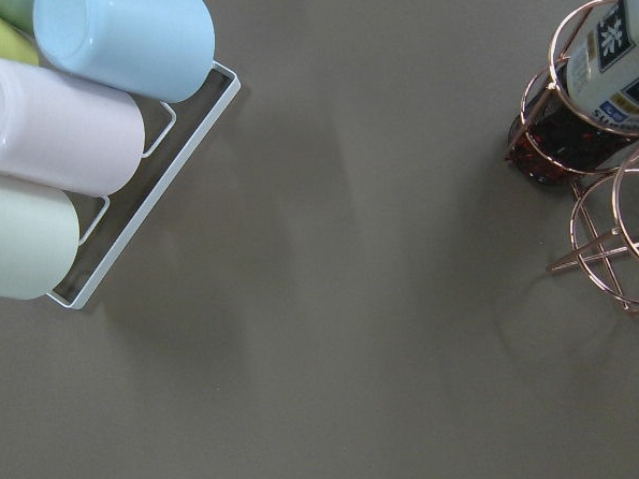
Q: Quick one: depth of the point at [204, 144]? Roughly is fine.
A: 421 mm
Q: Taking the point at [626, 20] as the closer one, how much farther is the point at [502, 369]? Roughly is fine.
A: 130 mm
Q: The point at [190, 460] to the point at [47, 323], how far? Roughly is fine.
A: 159 mm
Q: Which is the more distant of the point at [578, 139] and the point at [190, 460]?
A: the point at [190, 460]
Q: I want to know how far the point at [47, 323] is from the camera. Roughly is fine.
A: 399 mm
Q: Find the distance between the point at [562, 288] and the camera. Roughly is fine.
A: 362 mm
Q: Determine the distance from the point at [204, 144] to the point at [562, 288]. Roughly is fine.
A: 303 mm
